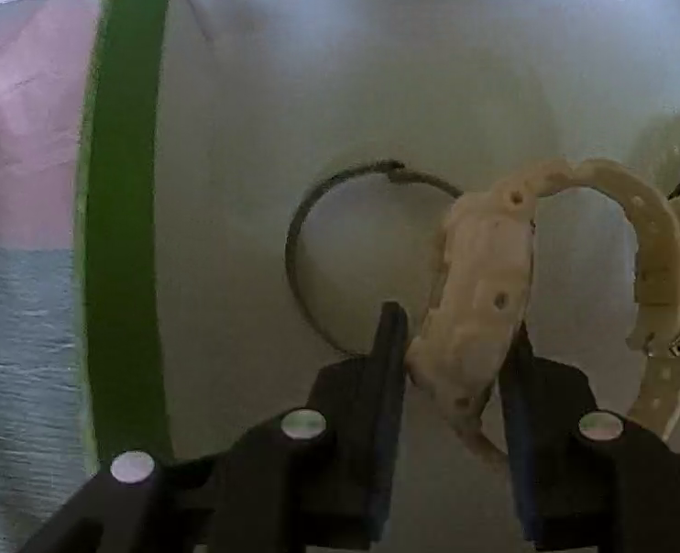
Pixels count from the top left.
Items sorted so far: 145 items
Input: How far off is the spot at 128,141 from whoever took this picture in millimeters?
Output: 123 mm
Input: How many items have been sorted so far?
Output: 145 items
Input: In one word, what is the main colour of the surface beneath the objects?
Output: Grey
Input: what's the real distance the spot at 392,527 to the cream watch at 484,271
In millimeters, please.
Output: 88 mm
Input: Check which of the spot at 553,293 and the cream watch at 484,271 is farther from the camera.
Output: the spot at 553,293
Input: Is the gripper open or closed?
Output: Partly open, around an object
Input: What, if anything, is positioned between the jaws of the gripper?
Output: A cream wristwatch
